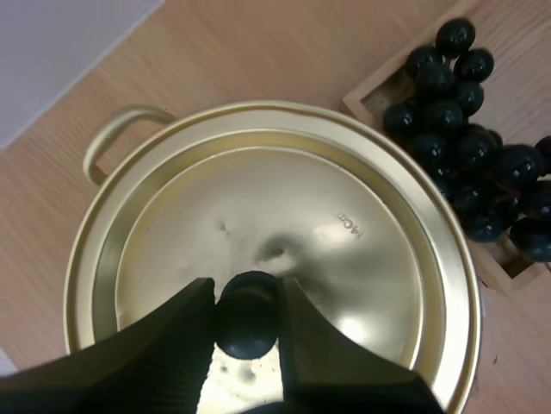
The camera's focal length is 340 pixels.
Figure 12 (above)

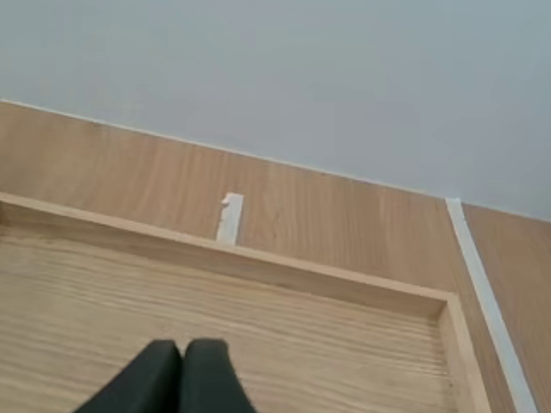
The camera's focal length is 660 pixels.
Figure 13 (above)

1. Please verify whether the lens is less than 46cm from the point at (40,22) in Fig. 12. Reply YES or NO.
YES
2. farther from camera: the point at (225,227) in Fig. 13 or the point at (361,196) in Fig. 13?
point at (361,196) in Fig. 13
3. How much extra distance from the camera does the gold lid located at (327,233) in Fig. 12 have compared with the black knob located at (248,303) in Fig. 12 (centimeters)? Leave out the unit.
3.5
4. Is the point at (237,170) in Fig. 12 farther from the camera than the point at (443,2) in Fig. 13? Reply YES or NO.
NO
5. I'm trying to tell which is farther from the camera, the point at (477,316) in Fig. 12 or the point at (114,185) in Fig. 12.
point at (114,185) in Fig. 12
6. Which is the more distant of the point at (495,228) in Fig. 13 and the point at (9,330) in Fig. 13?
point at (495,228) in Fig. 13
